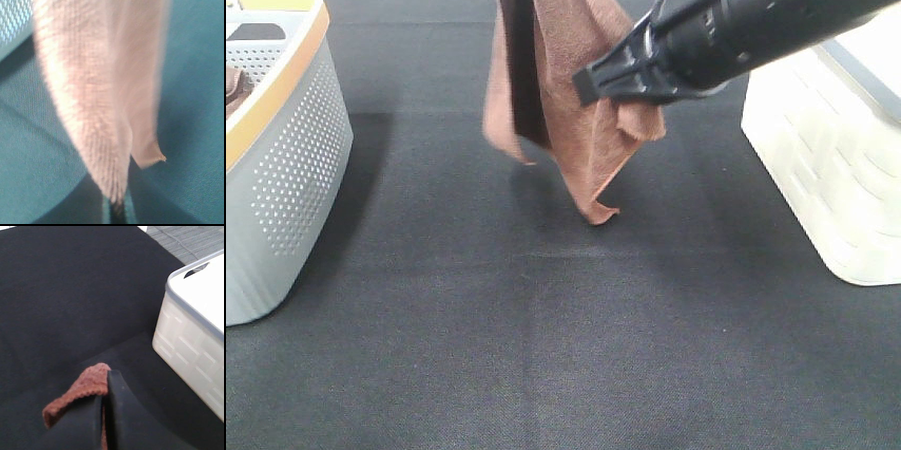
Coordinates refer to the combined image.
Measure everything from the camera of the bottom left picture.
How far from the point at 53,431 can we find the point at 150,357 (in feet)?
1.797

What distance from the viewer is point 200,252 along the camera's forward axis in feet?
6.912

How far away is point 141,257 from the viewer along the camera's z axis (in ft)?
2.768

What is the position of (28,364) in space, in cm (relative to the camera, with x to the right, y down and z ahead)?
(-19.2, 6.2, 56.9)

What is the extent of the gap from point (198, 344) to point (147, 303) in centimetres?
27.8

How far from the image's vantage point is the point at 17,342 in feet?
1.966

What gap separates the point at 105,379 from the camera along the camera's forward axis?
0.350 feet

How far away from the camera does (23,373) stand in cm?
55.6

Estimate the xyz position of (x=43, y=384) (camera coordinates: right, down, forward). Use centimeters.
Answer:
(-15.1, 10.2, 54.8)

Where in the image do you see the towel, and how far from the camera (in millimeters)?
(79,391), 96 millimeters

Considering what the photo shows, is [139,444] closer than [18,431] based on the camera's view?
Yes

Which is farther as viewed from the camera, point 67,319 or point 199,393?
point 67,319

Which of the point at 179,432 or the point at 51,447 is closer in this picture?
the point at 51,447

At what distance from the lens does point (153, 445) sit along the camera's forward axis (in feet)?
0.212

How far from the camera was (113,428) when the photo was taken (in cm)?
8.9

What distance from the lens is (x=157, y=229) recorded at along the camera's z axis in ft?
7.433

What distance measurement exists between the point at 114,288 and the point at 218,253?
0.293m

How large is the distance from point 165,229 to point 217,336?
7.009 feet
